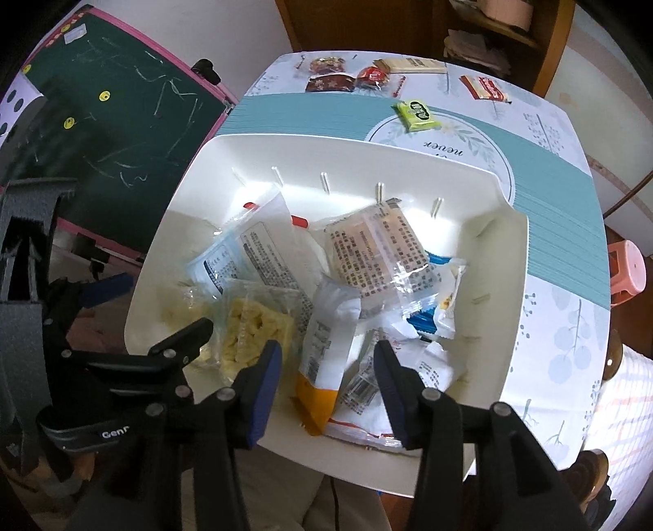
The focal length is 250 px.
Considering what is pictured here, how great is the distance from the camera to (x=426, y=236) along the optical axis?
23.6 cm

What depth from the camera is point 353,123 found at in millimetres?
293

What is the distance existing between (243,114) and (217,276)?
12.32 inches

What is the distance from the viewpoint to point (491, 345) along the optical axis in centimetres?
14.9

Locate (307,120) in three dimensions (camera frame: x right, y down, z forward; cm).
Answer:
(-2.9, -23.5, 31.0)

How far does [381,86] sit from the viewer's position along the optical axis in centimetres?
29.3

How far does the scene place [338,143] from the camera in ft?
0.618

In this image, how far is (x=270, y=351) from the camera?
0.103 metres

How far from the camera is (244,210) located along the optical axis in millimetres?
283

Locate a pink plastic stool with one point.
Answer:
[627,268]

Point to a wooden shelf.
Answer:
(506,36)

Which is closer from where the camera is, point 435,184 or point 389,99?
point 435,184

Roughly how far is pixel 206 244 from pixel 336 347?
198 millimetres

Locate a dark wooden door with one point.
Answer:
[359, 24]

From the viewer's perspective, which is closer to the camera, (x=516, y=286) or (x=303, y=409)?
(x=516, y=286)

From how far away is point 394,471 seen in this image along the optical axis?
14.2cm

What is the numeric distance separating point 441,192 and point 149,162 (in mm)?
602

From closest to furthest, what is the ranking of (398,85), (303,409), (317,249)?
(303,409)
(317,249)
(398,85)

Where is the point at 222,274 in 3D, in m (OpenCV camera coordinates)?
(-0.096, -0.006, 0.215)

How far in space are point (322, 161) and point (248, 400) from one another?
0.213 metres
